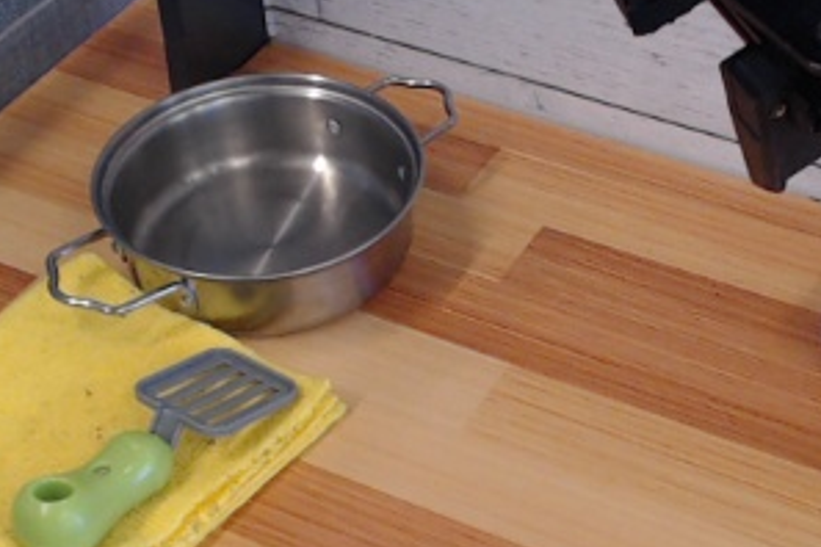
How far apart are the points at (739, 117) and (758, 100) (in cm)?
2.0
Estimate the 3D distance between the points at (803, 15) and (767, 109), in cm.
2.2
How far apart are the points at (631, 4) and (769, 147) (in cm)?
6.7
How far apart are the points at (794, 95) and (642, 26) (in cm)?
7.9
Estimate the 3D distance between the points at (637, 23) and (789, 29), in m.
0.089
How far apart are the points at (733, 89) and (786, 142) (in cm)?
1.6
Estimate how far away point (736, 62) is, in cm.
33.6
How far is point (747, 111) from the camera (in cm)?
33.9
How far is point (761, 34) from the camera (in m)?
0.337
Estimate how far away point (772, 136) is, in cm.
34.0
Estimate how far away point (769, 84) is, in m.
0.328
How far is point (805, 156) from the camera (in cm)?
37.1
